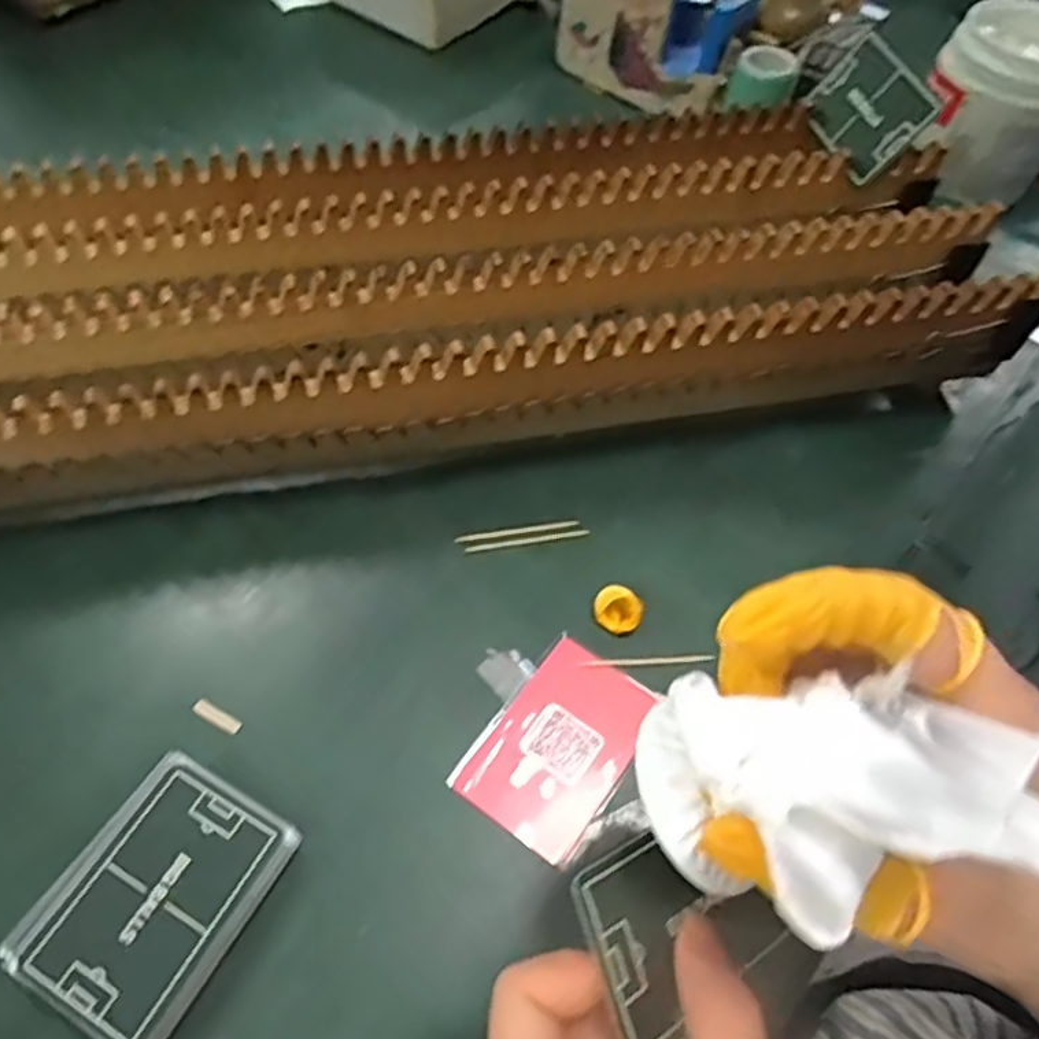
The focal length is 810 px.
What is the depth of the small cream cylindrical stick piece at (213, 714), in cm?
34.2
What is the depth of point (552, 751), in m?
0.339
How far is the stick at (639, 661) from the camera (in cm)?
36.1
